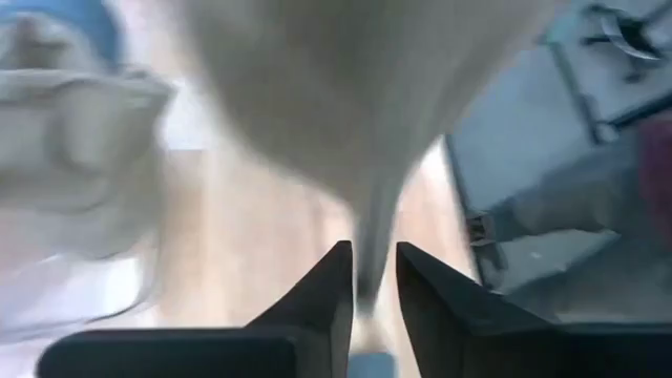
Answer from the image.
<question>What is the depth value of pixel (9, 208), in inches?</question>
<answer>9.0 inches.</answer>
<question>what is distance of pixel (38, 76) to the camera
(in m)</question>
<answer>0.241 metres.</answer>
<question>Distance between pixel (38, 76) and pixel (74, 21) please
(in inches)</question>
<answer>9.9 inches.</answer>
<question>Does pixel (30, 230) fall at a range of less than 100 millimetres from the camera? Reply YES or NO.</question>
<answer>NO.</answer>
